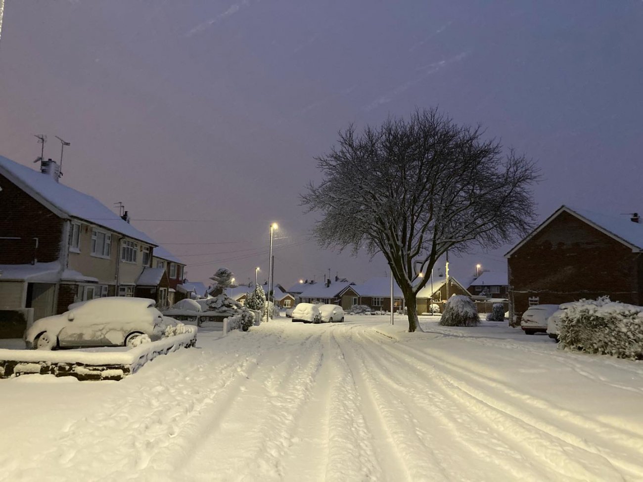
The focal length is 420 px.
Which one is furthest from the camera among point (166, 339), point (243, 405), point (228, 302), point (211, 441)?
point (228, 302)

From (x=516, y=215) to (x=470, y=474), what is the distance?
20622mm

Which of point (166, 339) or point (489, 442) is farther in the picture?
point (166, 339)

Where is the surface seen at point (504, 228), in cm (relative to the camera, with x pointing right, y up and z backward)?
(1017, 69, -2311)

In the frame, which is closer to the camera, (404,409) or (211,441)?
(211,441)

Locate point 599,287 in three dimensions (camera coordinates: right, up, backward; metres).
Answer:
(19.50, -3.30, -29.23)

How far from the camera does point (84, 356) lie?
8.16m

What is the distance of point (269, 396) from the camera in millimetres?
7996

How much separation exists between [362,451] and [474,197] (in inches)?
756

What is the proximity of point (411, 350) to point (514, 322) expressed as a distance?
19.9 m

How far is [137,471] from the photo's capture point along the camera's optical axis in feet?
14.5

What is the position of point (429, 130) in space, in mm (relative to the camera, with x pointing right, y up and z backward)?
(5821, 5995, -22531)

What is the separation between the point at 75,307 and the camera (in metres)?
13.7

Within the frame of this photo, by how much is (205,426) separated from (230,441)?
0.71m

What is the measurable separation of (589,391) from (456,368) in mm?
4036

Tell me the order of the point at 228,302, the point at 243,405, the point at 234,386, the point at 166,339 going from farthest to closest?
the point at 228,302 → the point at 166,339 → the point at 234,386 → the point at 243,405

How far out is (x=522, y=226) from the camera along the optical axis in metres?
23.0

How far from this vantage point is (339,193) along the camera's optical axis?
22.5m

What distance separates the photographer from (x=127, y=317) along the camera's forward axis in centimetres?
1338

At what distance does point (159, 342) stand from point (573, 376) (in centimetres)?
1012

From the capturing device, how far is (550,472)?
475cm

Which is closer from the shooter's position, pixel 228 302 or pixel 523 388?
pixel 523 388

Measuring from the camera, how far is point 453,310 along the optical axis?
3666 centimetres
